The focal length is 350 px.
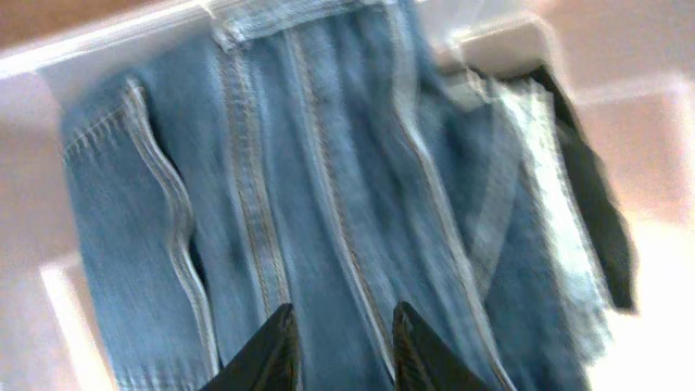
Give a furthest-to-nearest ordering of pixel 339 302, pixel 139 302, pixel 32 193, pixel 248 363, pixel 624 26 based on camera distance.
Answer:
pixel 624 26 > pixel 32 193 > pixel 139 302 > pixel 339 302 > pixel 248 363

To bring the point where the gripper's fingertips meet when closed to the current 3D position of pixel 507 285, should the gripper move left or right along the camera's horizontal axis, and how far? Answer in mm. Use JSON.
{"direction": "right", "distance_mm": 66}

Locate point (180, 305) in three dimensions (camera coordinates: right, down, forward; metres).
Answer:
(-0.076, 0.049, 0.157)

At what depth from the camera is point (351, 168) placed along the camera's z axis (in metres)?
0.14

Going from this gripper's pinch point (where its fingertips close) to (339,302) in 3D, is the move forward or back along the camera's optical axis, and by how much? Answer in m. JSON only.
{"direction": "forward", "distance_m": 0.046}

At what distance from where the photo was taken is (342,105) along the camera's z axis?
0.487 feet

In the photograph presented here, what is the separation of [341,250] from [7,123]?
203 mm

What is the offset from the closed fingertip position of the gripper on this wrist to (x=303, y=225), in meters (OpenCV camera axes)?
(-0.018, -0.022, 0.049)

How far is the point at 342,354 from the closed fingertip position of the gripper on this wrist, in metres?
0.06

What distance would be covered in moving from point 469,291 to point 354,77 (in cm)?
10.1

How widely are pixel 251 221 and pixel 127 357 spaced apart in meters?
0.10

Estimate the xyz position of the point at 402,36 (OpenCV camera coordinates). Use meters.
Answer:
(0.023, -0.071, 0.155)

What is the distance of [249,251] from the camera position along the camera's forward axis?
0.14 meters

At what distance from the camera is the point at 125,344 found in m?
0.17

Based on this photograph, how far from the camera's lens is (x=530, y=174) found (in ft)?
0.50

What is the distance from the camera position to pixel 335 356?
0.463ft

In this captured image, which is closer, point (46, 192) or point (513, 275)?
point (513, 275)

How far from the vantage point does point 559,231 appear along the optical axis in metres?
0.15

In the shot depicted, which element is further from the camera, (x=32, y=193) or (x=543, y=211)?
(x=32, y=193)

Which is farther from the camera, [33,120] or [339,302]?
[33,120]

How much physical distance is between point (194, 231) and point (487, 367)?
0.432 feet

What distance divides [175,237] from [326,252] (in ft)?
0.22

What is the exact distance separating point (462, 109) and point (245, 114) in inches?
3.67

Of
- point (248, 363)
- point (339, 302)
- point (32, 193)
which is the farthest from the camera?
point (32, 193)

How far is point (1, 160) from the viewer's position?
7.53 inches

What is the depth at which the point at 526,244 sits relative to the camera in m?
0.15

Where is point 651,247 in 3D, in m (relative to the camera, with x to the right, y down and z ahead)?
(0.256, 0.043, 0.297)
